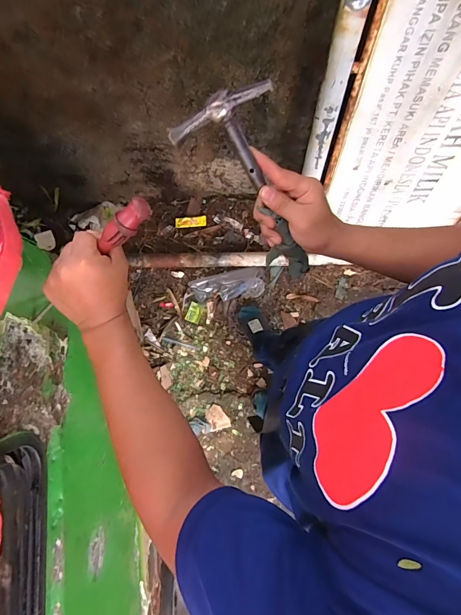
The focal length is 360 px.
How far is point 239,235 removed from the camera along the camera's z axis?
1442 mm

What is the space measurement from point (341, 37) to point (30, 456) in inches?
35.05

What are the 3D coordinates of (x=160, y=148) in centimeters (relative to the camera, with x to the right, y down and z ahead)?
(-22.2, -51.0, 114.1)

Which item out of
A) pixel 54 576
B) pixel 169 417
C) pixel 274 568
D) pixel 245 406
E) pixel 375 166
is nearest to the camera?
pixel 274 568

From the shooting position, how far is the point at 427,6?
681mm

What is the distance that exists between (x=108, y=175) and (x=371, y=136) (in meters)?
0.874

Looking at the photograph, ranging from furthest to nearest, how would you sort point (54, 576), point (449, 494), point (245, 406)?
point (245, 406) → point (54, 576) → point (449, 494)

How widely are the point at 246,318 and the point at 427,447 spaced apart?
1192mm

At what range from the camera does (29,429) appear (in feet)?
1.440

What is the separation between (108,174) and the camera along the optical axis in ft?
4.170

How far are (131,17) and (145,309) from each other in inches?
36.54

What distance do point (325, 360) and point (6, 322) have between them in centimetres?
36.1

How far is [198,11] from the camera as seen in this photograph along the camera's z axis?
2.405 feet

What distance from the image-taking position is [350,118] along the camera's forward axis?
88.8 centimetres

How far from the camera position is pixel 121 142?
1128 millimetres

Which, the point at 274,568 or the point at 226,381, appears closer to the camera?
the point at 274,568

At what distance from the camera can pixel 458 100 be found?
0.857 metres

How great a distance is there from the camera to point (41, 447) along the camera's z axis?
17.69 inches

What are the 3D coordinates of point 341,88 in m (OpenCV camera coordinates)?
(0.246, -0.486, 0.791)

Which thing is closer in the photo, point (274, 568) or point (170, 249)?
point (274, 568)

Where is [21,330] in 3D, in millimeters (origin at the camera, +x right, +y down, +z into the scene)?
(-252, 28, 431)

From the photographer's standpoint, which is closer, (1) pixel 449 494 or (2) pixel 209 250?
(1) pixel 449 494

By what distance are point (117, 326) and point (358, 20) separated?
2.391 ft
